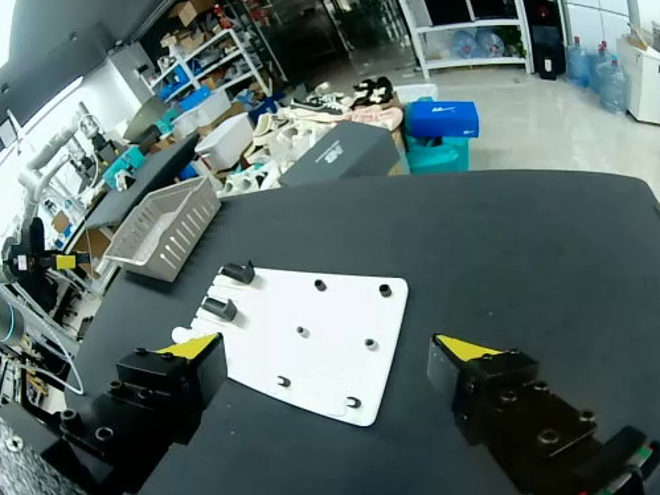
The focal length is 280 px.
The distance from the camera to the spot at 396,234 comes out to 13.7 inches.
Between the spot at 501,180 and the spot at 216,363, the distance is 15.4 inches.
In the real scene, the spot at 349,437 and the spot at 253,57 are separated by 148.1 inches, point to point.
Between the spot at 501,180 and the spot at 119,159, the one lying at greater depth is the spot at 119,159.
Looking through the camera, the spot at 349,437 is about 8.6 inches away.
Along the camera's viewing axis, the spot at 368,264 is 13.3 inches out.
